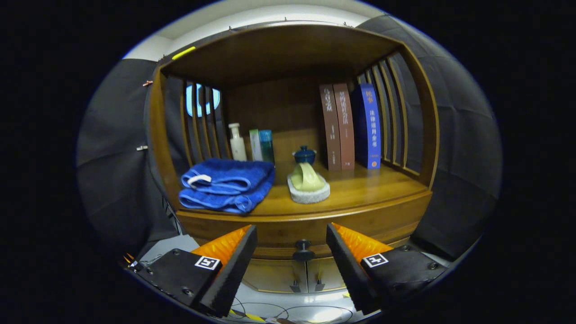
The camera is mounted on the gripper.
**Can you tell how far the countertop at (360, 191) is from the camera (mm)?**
256 millimeters.

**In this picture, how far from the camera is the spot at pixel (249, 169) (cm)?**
29.3 centimeters.

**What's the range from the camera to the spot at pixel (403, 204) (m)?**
0.192 meters.

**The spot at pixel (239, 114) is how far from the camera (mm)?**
513 millimeters.

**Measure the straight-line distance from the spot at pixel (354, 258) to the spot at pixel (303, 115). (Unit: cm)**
51.7 centimeters.

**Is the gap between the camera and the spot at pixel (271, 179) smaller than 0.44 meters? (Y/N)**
Y.

